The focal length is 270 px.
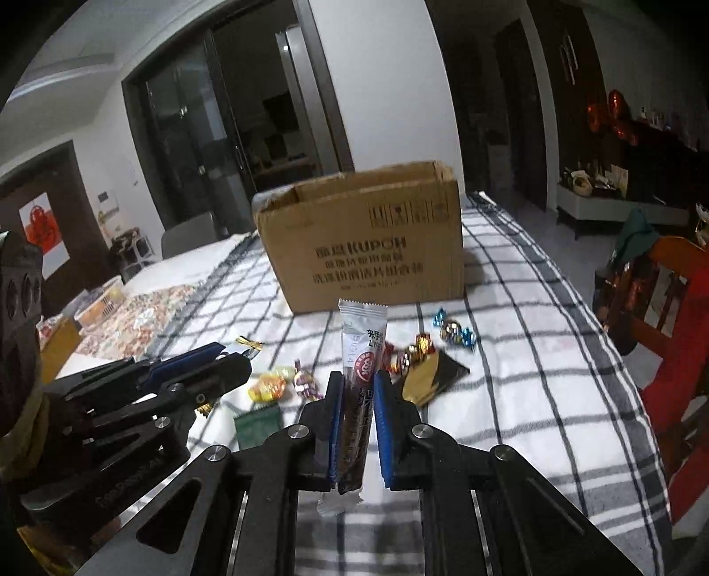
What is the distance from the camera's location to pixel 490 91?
7.630 ft

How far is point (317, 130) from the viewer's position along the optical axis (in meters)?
1.39

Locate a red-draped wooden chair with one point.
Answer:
(678, 319)

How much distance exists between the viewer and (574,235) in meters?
1.72

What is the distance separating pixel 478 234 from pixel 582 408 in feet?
1.21

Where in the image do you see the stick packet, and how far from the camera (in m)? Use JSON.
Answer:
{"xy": [364, 341], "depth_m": 0.123}

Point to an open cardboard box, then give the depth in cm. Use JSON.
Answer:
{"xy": [368, 248], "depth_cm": 29.6}

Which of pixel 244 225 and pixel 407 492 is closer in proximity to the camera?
pixel 407 492

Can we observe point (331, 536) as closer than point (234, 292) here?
Yes

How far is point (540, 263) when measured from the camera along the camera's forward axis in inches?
13.42

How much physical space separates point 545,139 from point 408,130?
1737 mm

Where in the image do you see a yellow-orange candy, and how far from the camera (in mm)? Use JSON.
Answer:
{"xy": [266, 386], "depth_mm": 258}

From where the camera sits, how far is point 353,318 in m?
0.13

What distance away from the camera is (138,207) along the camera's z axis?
5.204 ft

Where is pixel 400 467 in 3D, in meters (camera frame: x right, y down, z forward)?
(0.012, 0.045, 0.066)

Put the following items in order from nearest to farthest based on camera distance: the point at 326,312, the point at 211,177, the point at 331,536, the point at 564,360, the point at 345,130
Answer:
the point at 331,536, the point at 564,360, the point at 326,312, the point at 345,130, the point at 211,177

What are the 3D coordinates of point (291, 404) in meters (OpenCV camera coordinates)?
(-0.067, 0.098, 0.254)

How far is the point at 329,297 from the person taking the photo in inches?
13.72

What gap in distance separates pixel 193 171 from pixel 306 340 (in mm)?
1924

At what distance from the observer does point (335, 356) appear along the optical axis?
29.5cm

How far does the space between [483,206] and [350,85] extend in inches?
42.53
